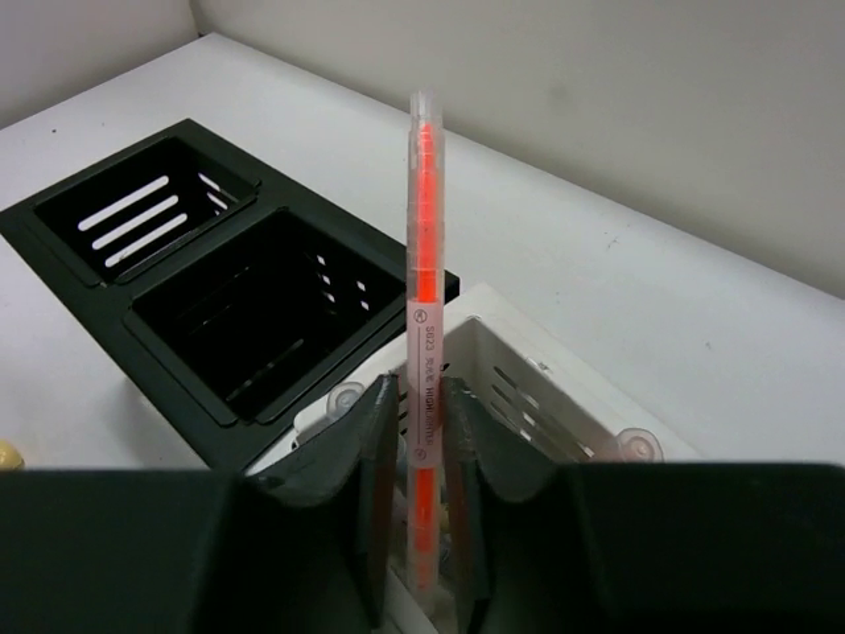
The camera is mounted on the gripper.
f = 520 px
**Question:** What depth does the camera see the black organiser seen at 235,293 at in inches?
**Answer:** about 9.2 inches

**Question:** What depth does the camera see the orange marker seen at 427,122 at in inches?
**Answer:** about 5.3 inches

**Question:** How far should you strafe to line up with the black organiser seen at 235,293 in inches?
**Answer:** 3.3 inches left

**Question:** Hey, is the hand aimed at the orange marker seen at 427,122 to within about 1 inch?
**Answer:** no

